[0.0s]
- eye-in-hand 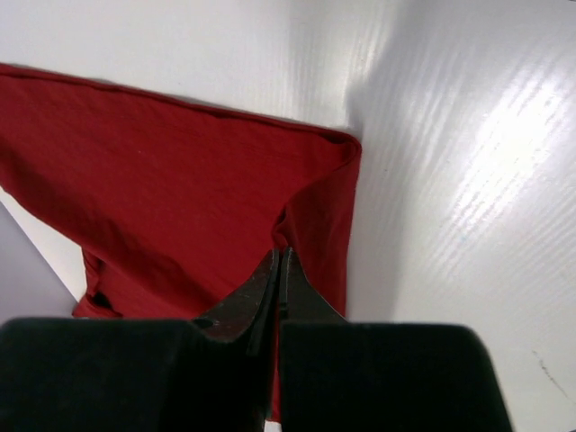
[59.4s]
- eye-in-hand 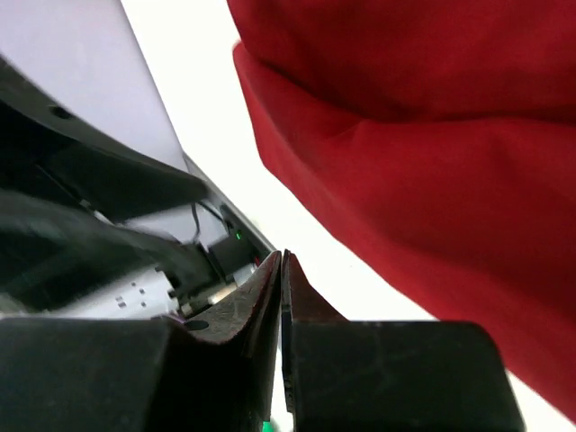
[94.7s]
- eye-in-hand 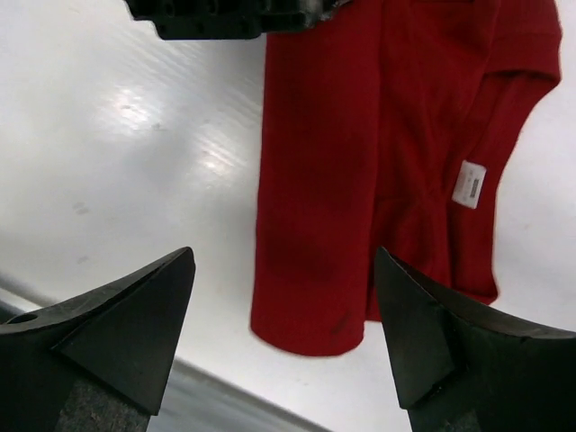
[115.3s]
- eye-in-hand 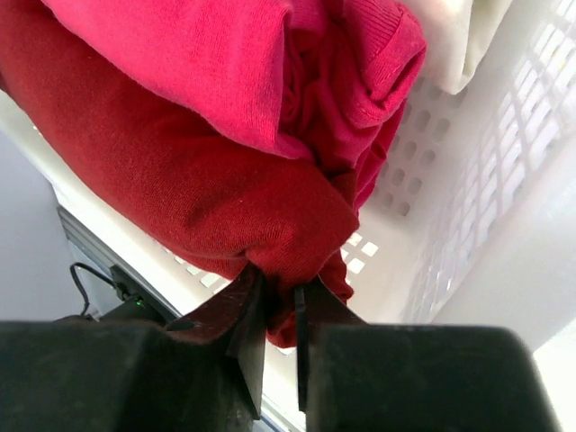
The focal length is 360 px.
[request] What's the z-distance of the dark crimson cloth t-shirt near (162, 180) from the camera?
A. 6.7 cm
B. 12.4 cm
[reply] B
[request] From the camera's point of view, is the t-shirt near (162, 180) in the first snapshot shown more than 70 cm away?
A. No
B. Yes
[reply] A
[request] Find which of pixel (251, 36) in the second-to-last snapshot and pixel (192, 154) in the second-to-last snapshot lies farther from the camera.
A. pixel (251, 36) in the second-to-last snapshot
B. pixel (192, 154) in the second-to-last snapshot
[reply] B
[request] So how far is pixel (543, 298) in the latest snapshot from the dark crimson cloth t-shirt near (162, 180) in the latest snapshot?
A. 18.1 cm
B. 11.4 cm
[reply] B
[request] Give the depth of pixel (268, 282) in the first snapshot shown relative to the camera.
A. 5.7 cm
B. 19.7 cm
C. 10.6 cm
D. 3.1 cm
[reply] C
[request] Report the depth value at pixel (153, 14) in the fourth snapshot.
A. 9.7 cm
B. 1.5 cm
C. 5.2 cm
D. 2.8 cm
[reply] A
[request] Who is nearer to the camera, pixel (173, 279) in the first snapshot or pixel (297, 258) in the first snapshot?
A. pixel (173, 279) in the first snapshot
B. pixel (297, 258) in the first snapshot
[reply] B
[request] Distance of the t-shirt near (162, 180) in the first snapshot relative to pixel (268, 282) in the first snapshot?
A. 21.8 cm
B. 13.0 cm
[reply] A
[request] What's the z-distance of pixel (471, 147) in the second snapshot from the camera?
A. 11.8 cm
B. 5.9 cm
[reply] A
